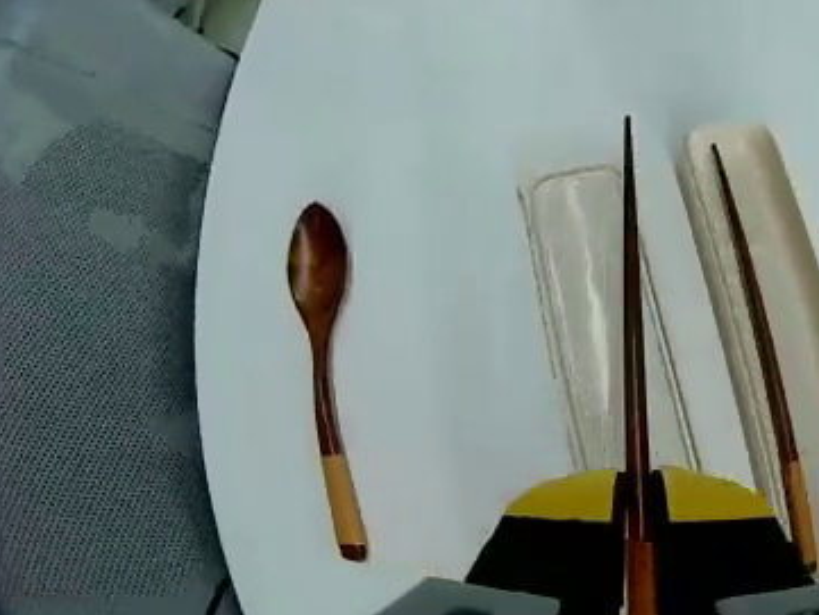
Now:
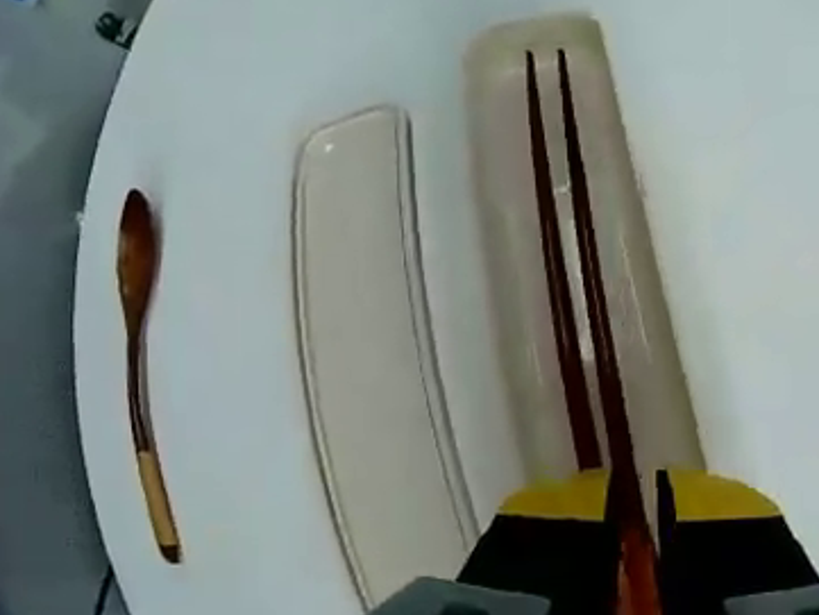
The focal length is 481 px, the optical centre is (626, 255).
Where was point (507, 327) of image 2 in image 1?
[723, 331]
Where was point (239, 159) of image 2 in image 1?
[452, 192]
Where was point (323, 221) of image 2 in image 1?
[564, 253]
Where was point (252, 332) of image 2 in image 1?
[495, 340]
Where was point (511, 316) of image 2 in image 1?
[726, 324]
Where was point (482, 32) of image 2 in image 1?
[669, 119]
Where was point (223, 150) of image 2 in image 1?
[427, 182]
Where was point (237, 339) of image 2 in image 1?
[475, 346]
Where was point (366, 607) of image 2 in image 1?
hidden
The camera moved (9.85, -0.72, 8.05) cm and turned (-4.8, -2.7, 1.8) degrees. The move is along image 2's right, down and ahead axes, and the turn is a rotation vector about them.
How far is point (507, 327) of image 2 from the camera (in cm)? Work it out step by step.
Same point in image 1: (723, 331)
Lens distortion: small
With the camera's turn undone = (723, 331) rotated by (4.8, 2.7, -1.8) degrees = (748, 287)
Disparity in x = 748 - 507 = 241 px
Pixels from centre = 748 - 626 = 122 px
Depth = (focal length * move right - pixels from centre * move ahead) / disparity = (481 * 9.85 - 122 * 8.05) / 241 = (4737.85 - 982.1) / 241 = 3755.75 / 241 = 15.6 cm
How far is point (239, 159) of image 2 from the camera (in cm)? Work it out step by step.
Same point in image 1: (452, 192)
Lens distortion: too large to triangulate
Depth: about 16.9 cm
